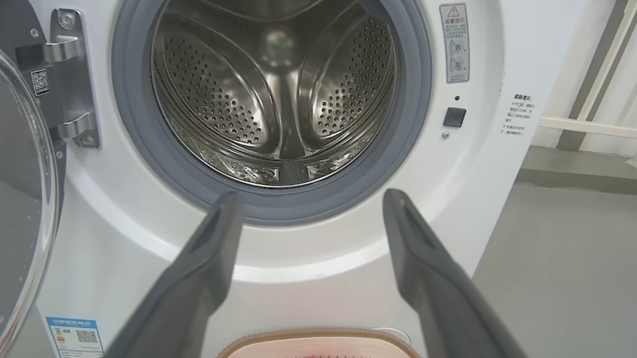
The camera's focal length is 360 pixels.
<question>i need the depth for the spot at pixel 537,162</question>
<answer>1362mm.</answer>
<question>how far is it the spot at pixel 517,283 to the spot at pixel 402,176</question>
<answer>712mm.</answer>
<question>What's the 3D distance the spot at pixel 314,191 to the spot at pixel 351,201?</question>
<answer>49mm.</answer>
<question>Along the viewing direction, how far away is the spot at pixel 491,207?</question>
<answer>432mm.</answer>
